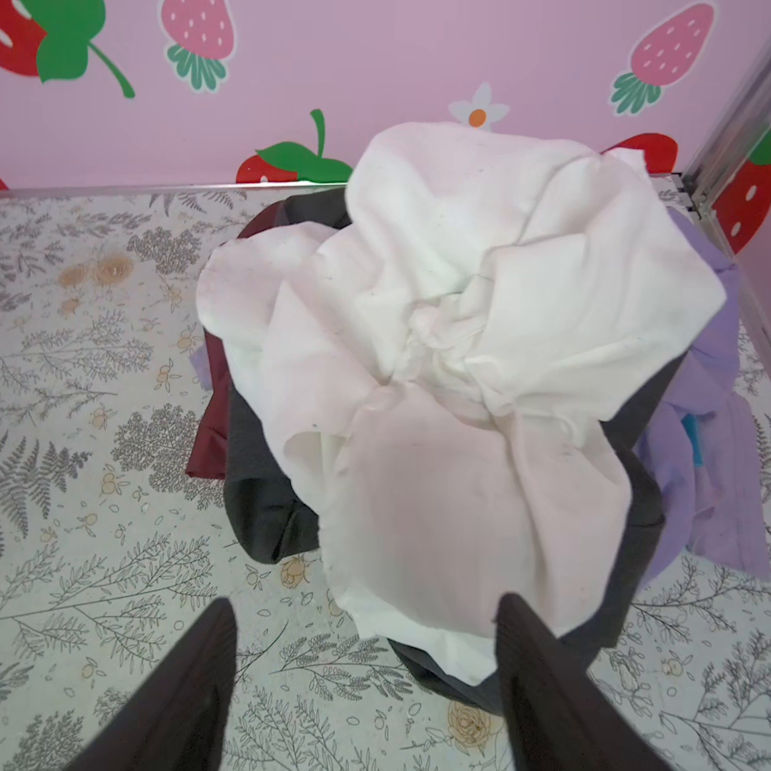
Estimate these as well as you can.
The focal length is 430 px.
Would the test x < width / 2 evaluate to true for the lavender garment at column 710, row 496? Answer: no
Suppose the lavender garment at column 710, row 496 gets nudged to the left in the picture; would it end up more centred? Answer: yes
